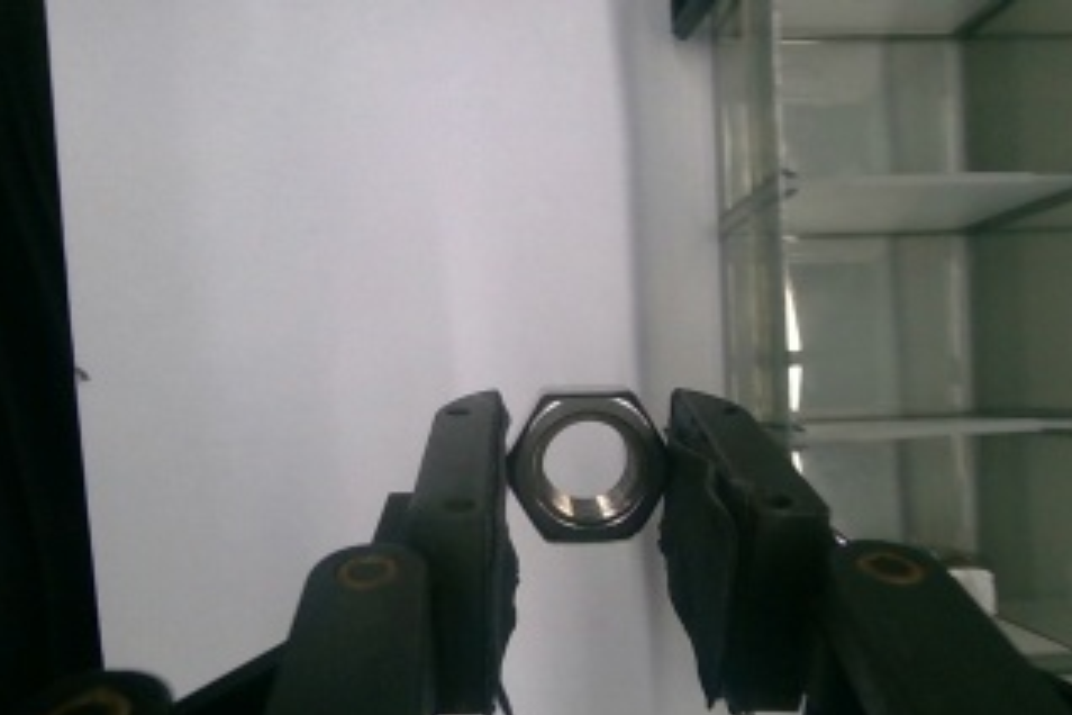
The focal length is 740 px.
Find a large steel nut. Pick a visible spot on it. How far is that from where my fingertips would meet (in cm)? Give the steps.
Where the fingertips would meet: at (582, 447), depth ≈ 11.2 cm
Large steel nut: at (578, 517), depth ≈ 8.6 cm
Ahead = object depth - fingertip depth = 8.6 - 11.2 = -2.6 cm
Right of the fingertips ≈ -0.3 cm
Down from the fingertips ≈ 0.7 cm
Distance = sqrt(ahead^2 + right^2 + down^2) = sqrt((-2.6)^2 + (-0.3)^2 + 0.7^2) = 2.7 cm
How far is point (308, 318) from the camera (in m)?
0.17
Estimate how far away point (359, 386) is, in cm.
17.6
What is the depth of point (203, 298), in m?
0.17
